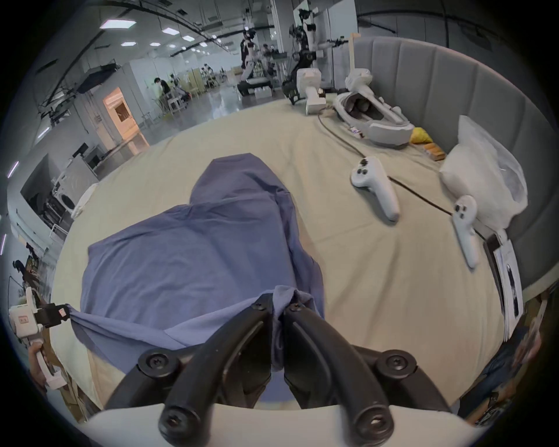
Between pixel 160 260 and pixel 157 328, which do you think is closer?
pixel 157 328

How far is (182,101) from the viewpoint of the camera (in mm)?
3706

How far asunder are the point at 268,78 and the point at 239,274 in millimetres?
3920

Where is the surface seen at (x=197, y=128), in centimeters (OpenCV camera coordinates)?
(-39.1, -45.4, 63.8)

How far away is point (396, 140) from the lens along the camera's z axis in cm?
31.9

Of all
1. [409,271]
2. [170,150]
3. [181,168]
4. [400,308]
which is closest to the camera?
[400,308]

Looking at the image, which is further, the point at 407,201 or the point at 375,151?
the point at 375,151

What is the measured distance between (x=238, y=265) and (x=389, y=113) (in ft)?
1.660

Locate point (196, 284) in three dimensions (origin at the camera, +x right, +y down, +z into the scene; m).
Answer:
(-0.116, 0.084, 0.201)

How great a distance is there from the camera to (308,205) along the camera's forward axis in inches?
10.72

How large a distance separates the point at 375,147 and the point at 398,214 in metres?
0.228

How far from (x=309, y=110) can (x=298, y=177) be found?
38.3cm

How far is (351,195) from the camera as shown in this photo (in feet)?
0.894

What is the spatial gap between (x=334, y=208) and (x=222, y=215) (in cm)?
18.5

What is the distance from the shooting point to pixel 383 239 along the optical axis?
21.7 centimetres

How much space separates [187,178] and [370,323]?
18.75 inches

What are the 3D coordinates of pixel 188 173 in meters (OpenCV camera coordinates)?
(-0.246, -0.135, 0.390)

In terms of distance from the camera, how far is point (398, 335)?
0.139 m

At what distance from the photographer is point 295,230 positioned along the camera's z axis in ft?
0.780

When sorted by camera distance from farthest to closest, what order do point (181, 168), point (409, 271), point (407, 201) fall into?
1. point (181, 168)
2. point (407, 201)
3. point (409, 271)

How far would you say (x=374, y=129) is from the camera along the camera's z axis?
32.3cm

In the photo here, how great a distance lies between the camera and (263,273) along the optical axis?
196 mm

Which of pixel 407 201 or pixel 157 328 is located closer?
pixel 157 328
